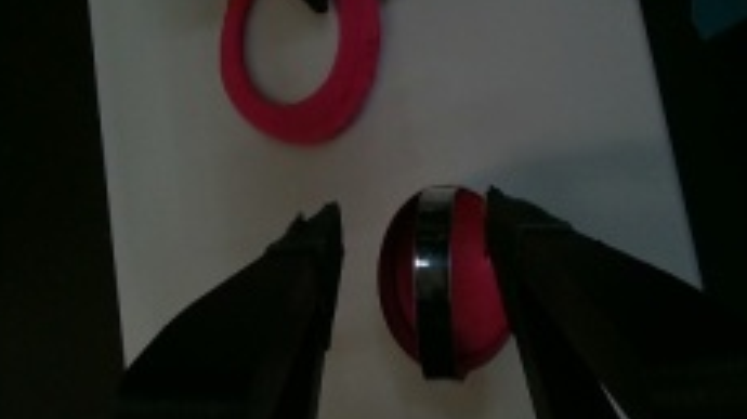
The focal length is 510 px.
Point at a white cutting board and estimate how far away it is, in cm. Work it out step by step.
Position in the image: (514, 56)
Edges: (107, 184), (660, 110)
Apparent size = √((660 - 107)² + (184 - 110)²) = 558 px
Physical size ≈ 27.5 cm
Distance = focal length × physical size / apparent size = 510 × 27.5 / 558 = 25.1 cm
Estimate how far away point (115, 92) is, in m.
0.28
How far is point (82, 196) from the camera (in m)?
0.28
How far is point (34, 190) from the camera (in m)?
0.28
